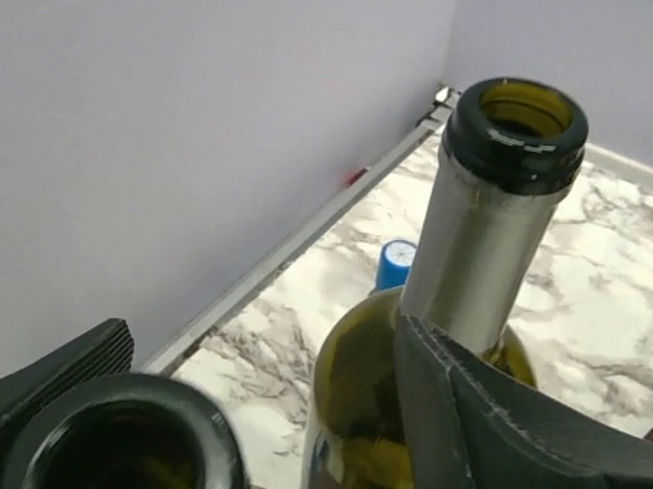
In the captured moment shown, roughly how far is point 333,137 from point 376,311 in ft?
1.159

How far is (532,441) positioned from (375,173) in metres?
0.516

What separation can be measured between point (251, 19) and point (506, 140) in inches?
11.32

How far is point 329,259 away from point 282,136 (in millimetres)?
100

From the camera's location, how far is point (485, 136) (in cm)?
12.6

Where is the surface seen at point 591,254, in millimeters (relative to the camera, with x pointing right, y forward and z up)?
(209, 516, -8)

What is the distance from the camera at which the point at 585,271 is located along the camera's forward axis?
1.646 ft

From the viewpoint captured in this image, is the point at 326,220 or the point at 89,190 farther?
the point at 326,220

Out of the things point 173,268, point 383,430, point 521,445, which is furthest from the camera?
point 173,268

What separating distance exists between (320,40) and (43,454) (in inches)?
15.86

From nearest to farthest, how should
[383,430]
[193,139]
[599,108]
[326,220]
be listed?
[383,430]
[193,139]
[326,220]
[599,108]

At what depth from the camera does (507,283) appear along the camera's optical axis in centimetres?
15.4

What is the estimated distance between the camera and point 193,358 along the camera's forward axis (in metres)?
0.421

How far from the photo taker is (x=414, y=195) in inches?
21.64

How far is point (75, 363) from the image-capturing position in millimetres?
108

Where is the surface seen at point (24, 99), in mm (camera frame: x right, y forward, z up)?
(-133, 272, 64)

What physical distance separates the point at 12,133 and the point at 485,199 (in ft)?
0.741

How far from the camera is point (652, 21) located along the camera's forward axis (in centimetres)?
54.0

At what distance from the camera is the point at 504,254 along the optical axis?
0.144 meters

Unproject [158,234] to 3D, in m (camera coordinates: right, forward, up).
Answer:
(-0.107, 0.399, 0.006)

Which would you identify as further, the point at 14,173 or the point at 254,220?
the point at 254,220

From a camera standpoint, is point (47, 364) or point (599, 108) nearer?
point (47, 364)

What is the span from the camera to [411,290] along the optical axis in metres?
0.171
